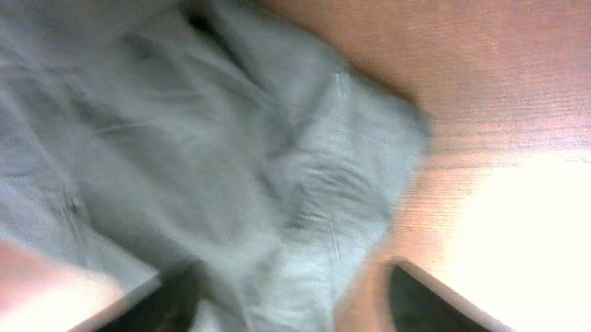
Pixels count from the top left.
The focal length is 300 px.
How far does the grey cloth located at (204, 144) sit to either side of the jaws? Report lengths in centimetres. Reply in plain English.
Lining my fingers up with the grey cloth located at (204, 144) takes a sideways move of 7.0 cm to the left.
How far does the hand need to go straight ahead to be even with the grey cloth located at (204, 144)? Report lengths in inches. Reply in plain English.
Along the gripper's pointing direction, the grey cloth located at (204, 144) lies ahead of the fingertips by 5.8 in.
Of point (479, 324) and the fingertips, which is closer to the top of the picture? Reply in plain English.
The fingertips are nearer the top of the picture than point (479, 324).
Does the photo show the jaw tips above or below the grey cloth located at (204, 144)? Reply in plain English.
In the photo, the jaw tips are below the grey cloth located at (204, 144).
